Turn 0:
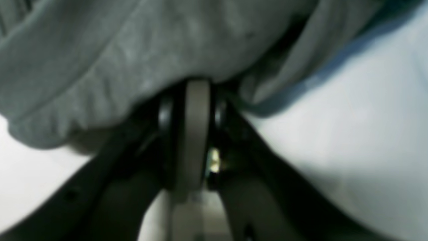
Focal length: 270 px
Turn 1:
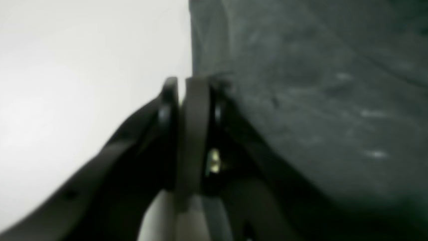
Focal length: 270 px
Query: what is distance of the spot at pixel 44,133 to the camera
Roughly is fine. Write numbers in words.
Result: Fourteen centimetres.
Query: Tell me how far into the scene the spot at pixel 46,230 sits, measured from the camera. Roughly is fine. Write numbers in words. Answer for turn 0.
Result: Five centimetres.
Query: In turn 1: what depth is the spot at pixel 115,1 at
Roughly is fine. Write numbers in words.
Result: Sixteen centimetres.
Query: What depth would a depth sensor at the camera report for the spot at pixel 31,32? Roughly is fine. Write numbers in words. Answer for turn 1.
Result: Fifteen centimetres.
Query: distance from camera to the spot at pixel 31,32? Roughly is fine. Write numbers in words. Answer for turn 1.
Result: Fifteen centimetres.
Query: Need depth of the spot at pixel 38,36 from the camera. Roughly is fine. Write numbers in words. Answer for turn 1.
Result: Fifteen centimetres.
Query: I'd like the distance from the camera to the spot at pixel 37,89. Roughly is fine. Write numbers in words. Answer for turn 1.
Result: Fourteen centimetres.
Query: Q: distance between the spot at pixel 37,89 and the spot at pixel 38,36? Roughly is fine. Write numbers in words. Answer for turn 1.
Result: Three centimetres.
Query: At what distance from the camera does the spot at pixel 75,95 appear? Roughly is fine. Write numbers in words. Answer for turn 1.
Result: Fifteen centimetres.
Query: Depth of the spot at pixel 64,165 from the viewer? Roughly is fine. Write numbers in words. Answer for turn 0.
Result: Thirteen centimetres.
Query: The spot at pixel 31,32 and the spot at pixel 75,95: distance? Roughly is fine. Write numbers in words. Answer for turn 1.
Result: Five centimetres.
